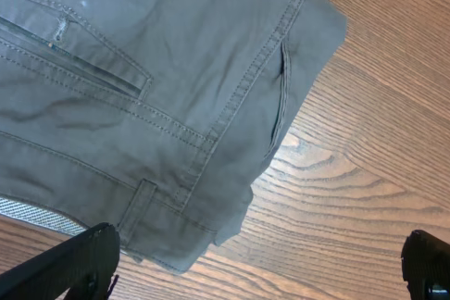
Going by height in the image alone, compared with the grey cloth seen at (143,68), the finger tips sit lower.
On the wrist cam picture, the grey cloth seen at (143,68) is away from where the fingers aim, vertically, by 21 mm up.
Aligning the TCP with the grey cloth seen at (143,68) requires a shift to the left.
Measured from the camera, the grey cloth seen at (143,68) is 212 mm away.
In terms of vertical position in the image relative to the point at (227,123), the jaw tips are further down.
